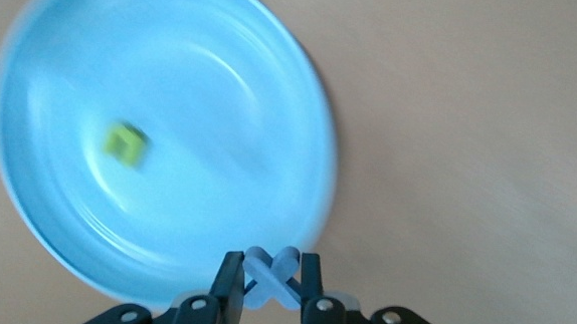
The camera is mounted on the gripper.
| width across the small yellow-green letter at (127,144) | 2.6 centimetres |
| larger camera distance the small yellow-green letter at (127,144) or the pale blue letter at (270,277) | The small yellow-green letter |
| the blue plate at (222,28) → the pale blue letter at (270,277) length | 13.2 centimetres |
